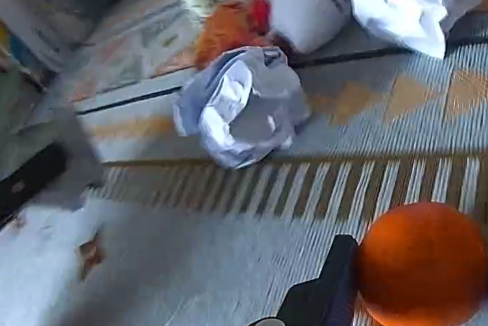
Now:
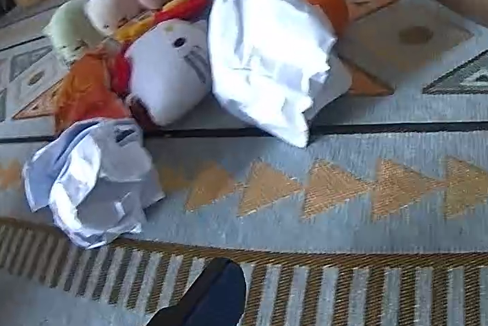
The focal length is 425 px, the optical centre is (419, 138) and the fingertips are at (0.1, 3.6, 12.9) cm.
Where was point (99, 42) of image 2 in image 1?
out of view
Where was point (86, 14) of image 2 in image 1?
out of view
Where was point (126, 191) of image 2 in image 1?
[277, 106]
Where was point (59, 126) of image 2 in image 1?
[202, 67]
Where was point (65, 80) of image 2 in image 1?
[201, 34]
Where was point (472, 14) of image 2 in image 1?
out of view
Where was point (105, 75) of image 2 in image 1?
[242, 21]
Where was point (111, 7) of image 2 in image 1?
out of view
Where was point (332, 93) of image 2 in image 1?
[465, 5]
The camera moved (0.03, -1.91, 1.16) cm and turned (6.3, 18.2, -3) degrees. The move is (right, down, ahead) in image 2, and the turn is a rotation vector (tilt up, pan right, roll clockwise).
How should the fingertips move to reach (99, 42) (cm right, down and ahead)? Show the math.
In image 1: out of view, so can't triangulate
Depth by eye ≈ 21.7 cm
Right of the camera ≈ -21.2 cm
Down from the camera ≈ -6.4 cm
From the fingertips = (right, down, depth) − fingertips = (-21.2, -6.4, 21.7) − (0.1, 3.6, 12.9) = (-21.3, -10.0, 8.8) cm
Is that point where the fingertips would close? no
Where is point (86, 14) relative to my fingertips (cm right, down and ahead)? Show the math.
In image 1: out of view, so can't triangulate
Depth by eye ≈ 20.0 cm
Right of the camera ≈ -21.3 cm
Down from the camera ≈ -7.9 cm
From the fingertips = (right, down, depth) − fingertips = (-21.3, -7.9, 20.0) − (0.1, 3.6, 12.9) = (-21.4, -11.5, 7.1) cm
Is that point where the fingertips would close? no
